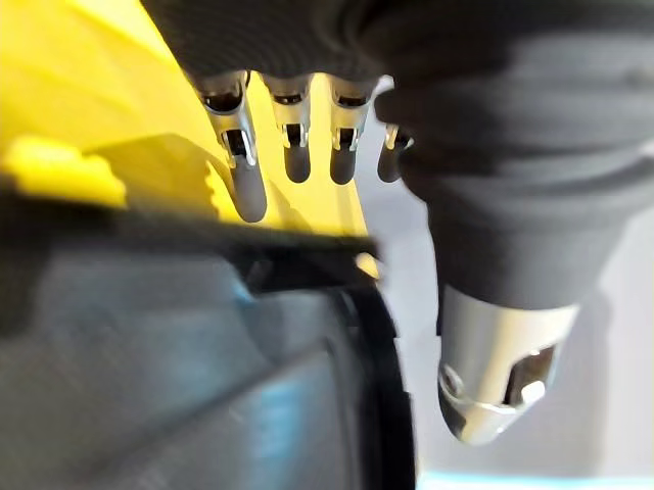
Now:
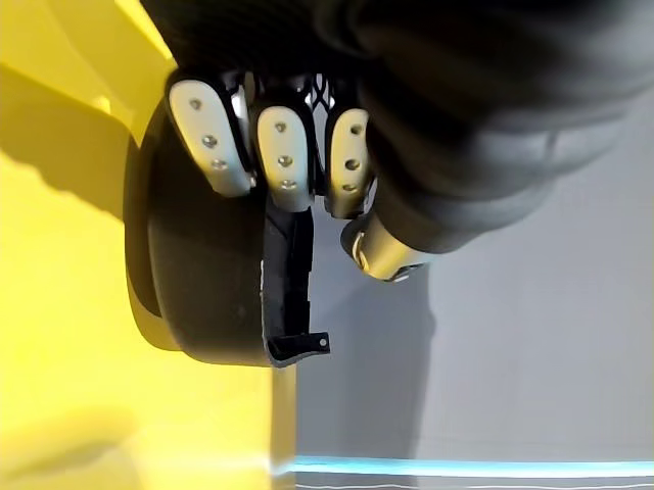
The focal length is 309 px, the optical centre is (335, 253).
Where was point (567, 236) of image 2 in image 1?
out of view
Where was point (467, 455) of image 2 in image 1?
out of view
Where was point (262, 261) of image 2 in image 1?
moved
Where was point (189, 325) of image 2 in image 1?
out of view
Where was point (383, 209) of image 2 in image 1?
on the gripper
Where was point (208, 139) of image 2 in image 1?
moved
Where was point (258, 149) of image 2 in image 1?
moved
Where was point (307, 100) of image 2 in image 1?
moved
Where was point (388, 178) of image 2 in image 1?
on the gripper
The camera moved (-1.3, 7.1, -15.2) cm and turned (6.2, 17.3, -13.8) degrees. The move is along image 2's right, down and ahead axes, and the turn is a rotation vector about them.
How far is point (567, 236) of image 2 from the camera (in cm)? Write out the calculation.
In image 1: out of view, so can't triangulate
Depth by eye ~ 75.1 cm
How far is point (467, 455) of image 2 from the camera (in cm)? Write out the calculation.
In image 1: out of view, so can't triangulate
Depth by eye ~ 75.1 cm
